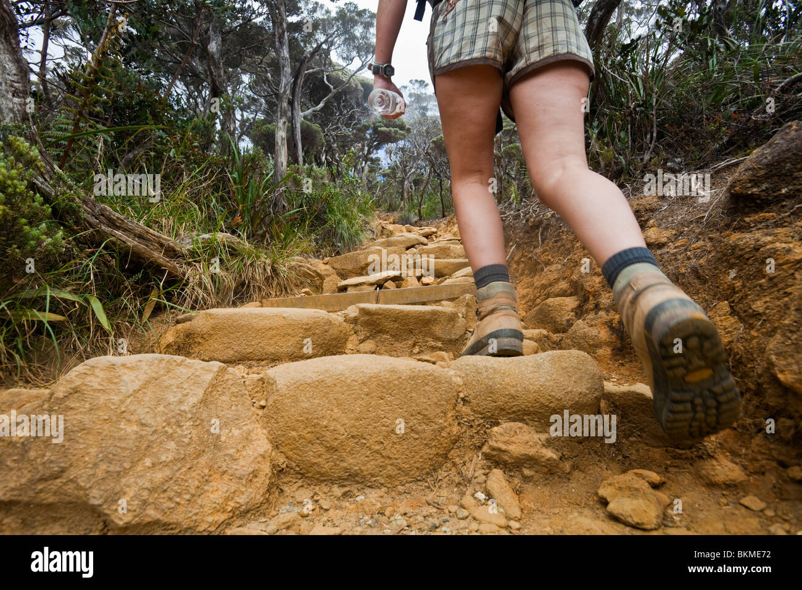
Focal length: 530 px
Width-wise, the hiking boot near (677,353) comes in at 103 mm.
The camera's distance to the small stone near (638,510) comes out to 747 mm.
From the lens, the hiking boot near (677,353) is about 652 mm away.
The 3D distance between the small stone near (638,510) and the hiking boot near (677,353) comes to 252 mm.
